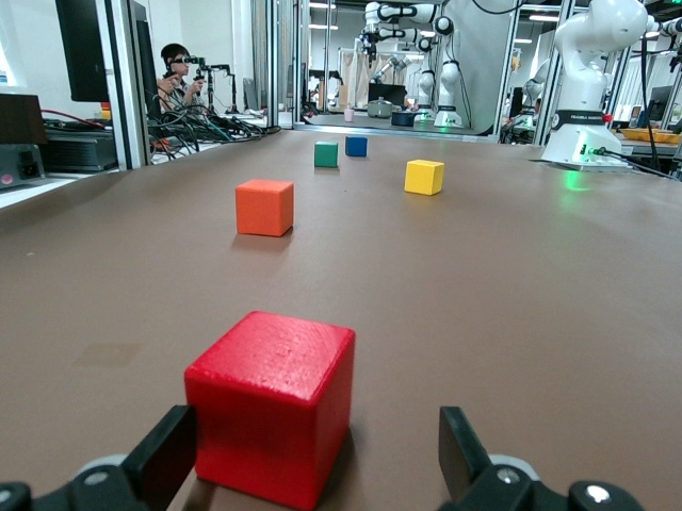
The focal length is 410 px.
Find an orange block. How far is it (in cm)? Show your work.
Pixel: (263, 201)
Opposite edges: (237, 208), (293, 208)
Size in the image = 293 - 237 = 56 px
Real size ≈ 5.9 cm
Distance from the camera = focal length · real size / size in the image = 410 · 5.9 / 56 = 43.2 cm
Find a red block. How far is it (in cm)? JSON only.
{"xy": [269, 389], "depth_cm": 13.0}
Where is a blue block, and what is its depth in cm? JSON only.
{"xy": [356, 144], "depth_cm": 111.6}
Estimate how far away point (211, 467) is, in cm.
14.8
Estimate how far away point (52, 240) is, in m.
0.386
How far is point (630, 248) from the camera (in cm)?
46.1
